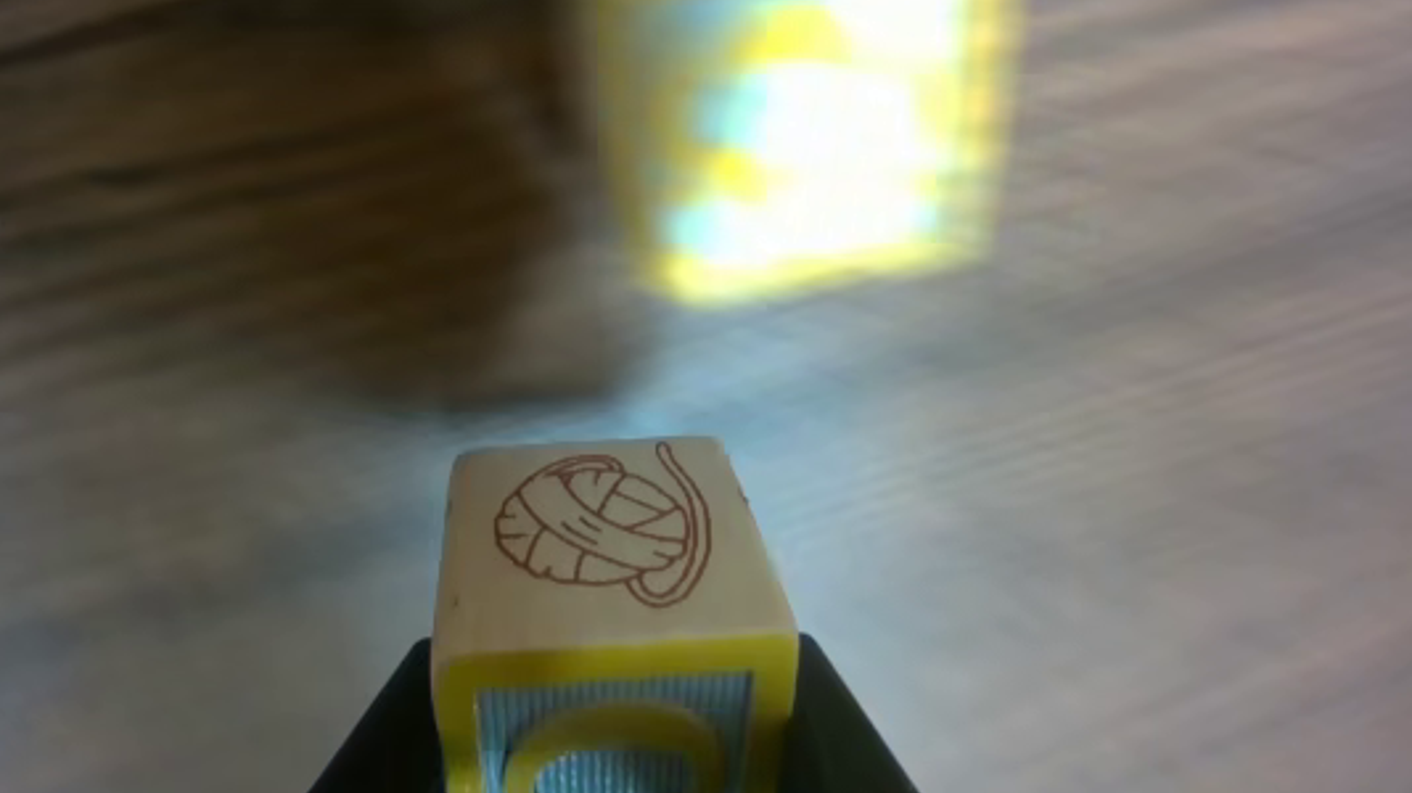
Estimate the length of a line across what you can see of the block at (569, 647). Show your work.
Actual span ≈ 3.0 cm
Edge pixels: (434, 647), (797, 647)
Apparent span = 797 − 434 = 363 px
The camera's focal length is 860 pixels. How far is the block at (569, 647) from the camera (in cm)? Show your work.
Distance = focal length × actual span ÷ apparent span = 860 × 3.0 ÷ 363 = 7.1 cm
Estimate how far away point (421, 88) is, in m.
0.09
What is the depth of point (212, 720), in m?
0.13
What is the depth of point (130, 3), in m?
0.08
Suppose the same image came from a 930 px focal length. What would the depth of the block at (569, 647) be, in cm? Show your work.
Distance = focal length × actual span ÷ apparent span = 930 × 3.0 ÷ 363 = 7.7 cm
